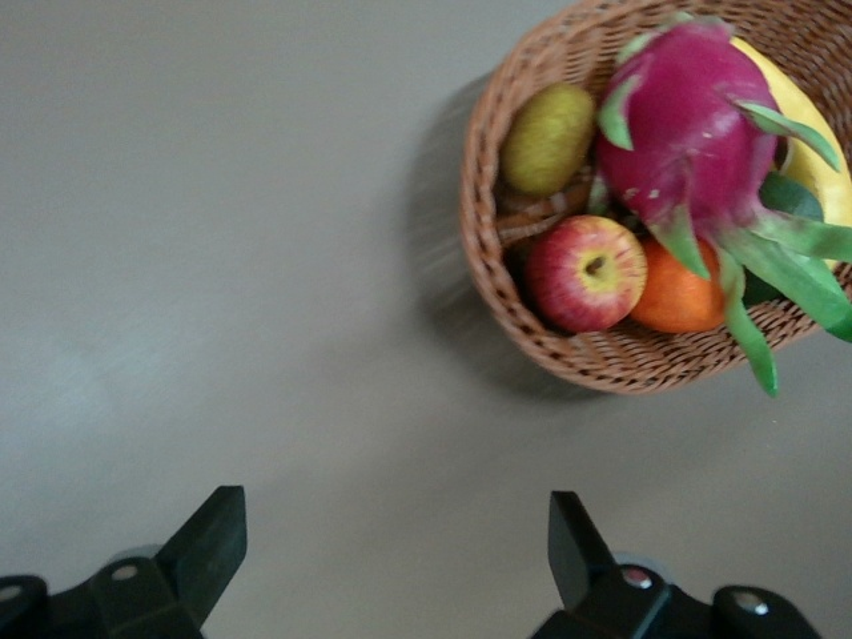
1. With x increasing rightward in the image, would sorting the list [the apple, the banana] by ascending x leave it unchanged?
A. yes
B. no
A
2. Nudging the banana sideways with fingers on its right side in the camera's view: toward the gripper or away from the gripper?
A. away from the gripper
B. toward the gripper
B
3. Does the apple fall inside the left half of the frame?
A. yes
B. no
B
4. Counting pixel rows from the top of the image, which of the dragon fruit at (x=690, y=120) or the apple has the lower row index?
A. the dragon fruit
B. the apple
A
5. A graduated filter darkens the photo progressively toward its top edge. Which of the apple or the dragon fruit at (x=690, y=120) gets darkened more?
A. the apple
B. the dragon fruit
B
